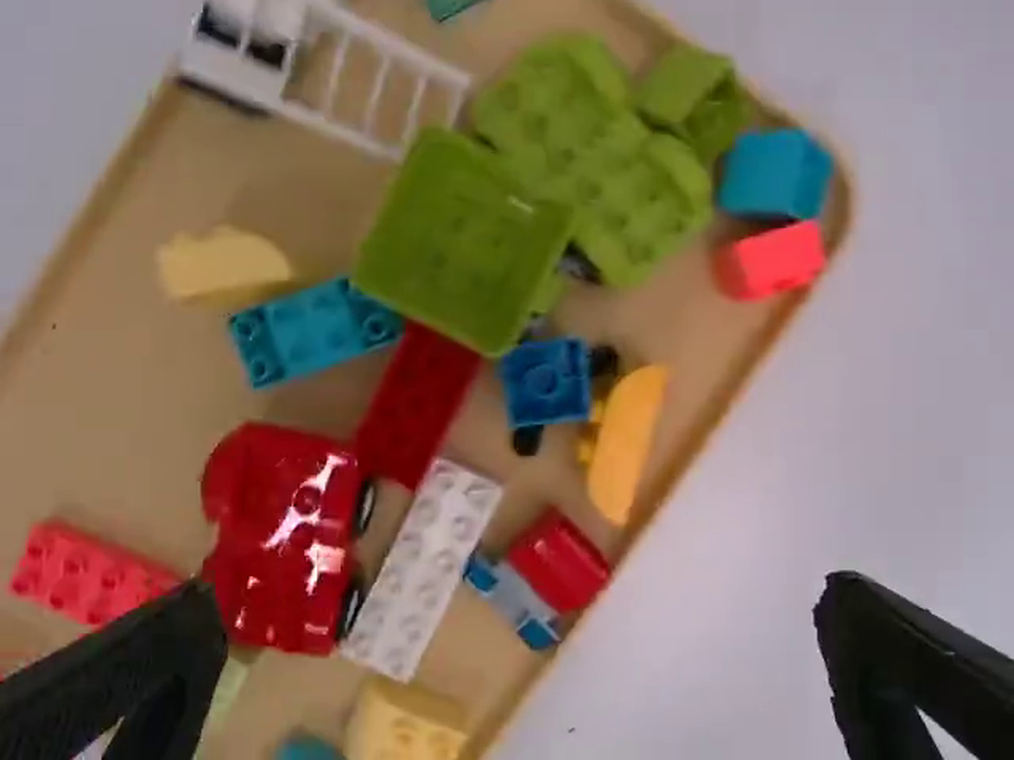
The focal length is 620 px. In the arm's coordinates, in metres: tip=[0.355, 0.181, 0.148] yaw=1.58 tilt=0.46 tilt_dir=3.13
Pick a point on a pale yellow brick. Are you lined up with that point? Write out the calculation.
Pale yellow brick: at (406, 725)
Spot straight below the gripper: (520, 465)
Gap right in the image ~ -0.049 m
Gap up in the image ~ -0.110 m
Image right, in the arm's axes = (cos(yaw), sin(yaw)) = (cos(1.58), sin(1.58)) = (-0.009, 1.000)
Image up, in the arm's axes = (-sin(yaw), cos(yaw)) = (-1.000, -0.009)
Move = gap right * image right + gap up * image up = -0.049 * (-0.009, 1.000) + (-0.110) * (-1.000, -0.009) = (0.110, -0.048) m
New position = tip + move = (0.355, 0.181) + (0.110, -0.048) = (0.465, 0.133) m
Distance to move = sqrt(0.110**2 + (-0.048)**2) = 0.120 m
Lined up (within 0.02 m)? 0.120 >= 0.02, so no
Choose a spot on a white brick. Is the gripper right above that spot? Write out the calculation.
White brick: at (422, 569)
Spot straight below the gripper: (520, 465)
Gap right in the image ~ -0.041 m
Gap up in the image ~ -0.043 m
Image right, in the arm's axes = (cos(yaw), sin(yaw)) = (cos(1.58), sin(1.58)) = (-0.009, 1.000)
Image up, in the arm's axes = (-sin(yaw), cos(yaw)) = (-1.000, -0.009)
Move = gap right * image right + gap up * image up = -0.041 * (-0.009, 1.000) + (-0.043) * (-1.000, -0.009) = (0.043, -0.041) m
New position = tip + move = (0.355, 0.181) + (0.043, -0.041) = (0.398, 0.140) m
Distance to move = sqrt(0.043**2 + (-0.041)**2) = 0.059 m
Lined up (within 0.02 m)? 0.059 >= 0.02, so no
